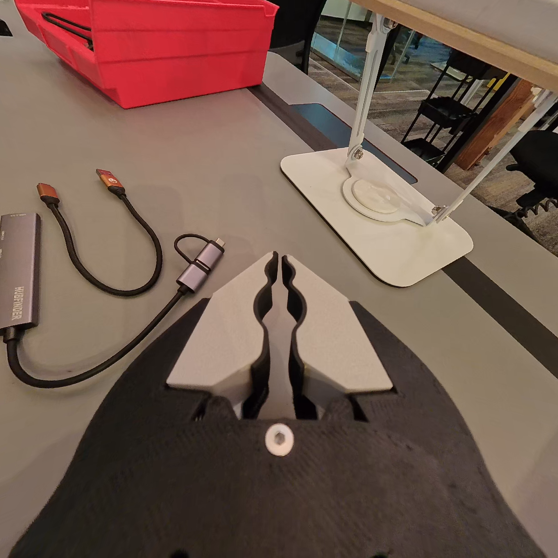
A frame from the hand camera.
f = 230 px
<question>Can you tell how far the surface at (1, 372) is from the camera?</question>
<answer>The depth of the surface at (1, 372) is 137 mm.</answer>
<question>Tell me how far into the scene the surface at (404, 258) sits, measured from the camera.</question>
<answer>The distance from the camera to the surface at (404, 258) is 247 mm.</answer>
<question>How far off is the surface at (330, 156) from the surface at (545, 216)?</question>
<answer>A straight line from the surface at (545, 216) to the surface at (330, 156) would be 2623 mm long.</answer>
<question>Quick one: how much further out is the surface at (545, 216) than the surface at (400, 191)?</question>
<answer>The surface at (545, 216) is farther from the camera than the surface at (400, 191) by 1577 mm.</answer>
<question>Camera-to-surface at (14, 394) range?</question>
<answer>As far as I can tell, the surface at (14, 394) is 133 mm from the camera.</answer>
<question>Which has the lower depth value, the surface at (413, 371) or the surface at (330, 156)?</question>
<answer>When the surface at (413, 371) and the surface at (330, 156) are compared by distance to the camera, the closer is the surface at (413, 371).</answer>
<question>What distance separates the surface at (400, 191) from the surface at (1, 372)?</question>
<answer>The distance separating the surface at (400, 191) and the surface at (1, 372) is roughly 412 mm.</answer>
